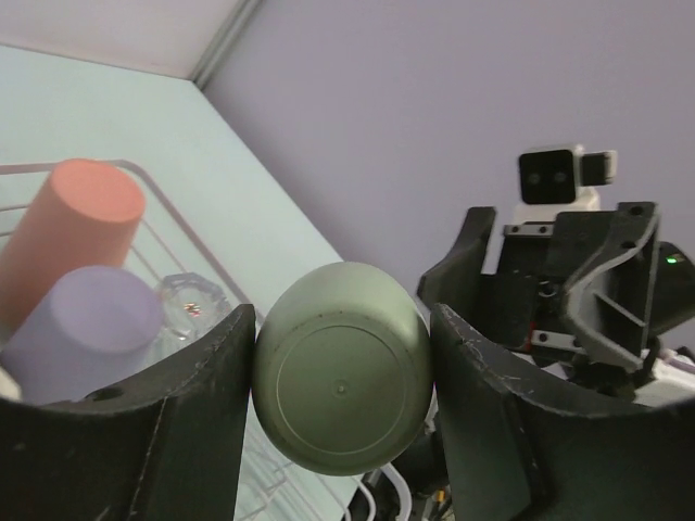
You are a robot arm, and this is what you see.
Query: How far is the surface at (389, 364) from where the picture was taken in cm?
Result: Roughly 12.1 cm.
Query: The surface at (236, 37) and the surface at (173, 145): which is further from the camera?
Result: It would be the surface at (236, 37).
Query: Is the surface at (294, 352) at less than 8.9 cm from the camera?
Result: no
